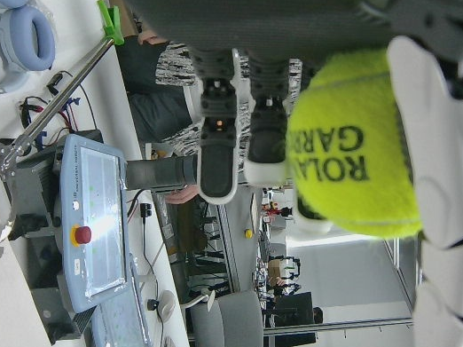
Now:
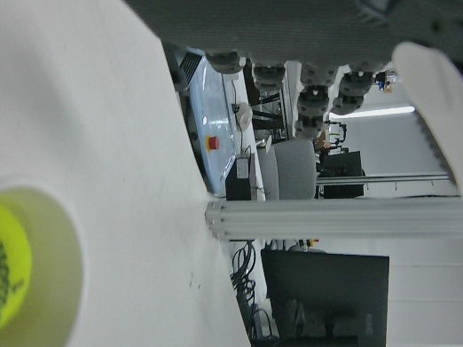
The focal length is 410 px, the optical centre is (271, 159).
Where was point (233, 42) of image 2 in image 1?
on the gripper
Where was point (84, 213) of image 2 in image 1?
out of view
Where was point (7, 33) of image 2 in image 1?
out of view
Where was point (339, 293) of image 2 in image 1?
out of view
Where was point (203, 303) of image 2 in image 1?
out of view
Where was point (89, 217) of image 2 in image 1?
out of view
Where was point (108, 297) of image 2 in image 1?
out of view
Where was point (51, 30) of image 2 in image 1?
out of view
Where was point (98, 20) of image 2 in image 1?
out of view
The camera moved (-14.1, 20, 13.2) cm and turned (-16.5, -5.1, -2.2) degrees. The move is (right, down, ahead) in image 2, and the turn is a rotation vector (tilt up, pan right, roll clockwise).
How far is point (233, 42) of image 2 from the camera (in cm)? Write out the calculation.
Same point in image 1: it moves with the camera, so can't triangulate
Depth by eye ≈ 9.8 cm
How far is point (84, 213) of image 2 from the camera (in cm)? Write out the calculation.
Same point in image 1: out of view, so can't triangulate
Depth by eye ≈ 36.3 cm
